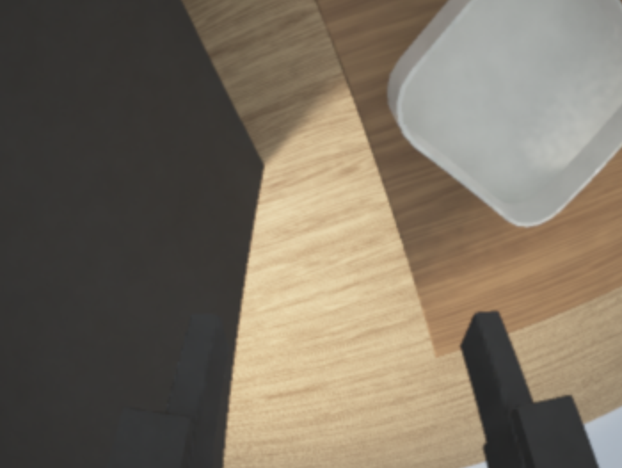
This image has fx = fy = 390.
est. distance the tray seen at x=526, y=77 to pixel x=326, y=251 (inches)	49.9
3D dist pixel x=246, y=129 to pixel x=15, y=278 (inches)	38.4
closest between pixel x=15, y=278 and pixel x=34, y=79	pixel x=15, y=278
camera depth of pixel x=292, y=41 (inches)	40.5
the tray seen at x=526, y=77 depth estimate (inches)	10.9
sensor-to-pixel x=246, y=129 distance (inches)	47.2
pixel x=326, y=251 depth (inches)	59.9
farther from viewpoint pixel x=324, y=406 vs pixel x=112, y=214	pixel x=324, y=406
